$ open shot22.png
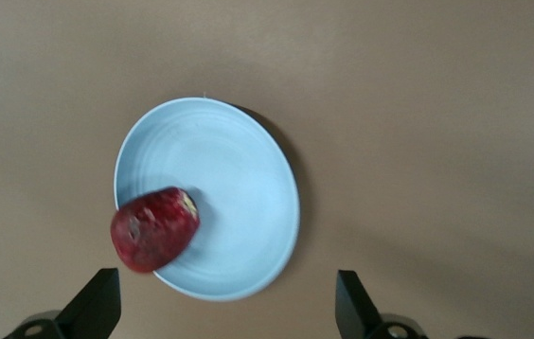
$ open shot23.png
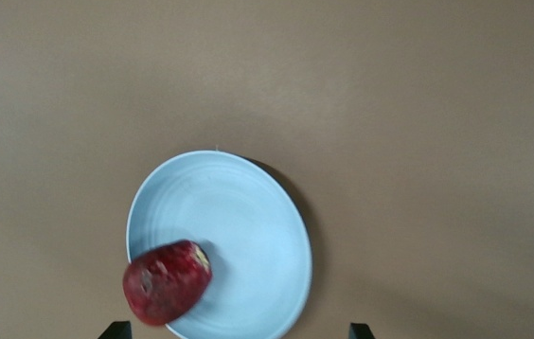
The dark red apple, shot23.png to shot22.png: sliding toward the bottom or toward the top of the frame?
Toward the top
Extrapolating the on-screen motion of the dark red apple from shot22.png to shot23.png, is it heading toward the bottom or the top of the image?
The bottom
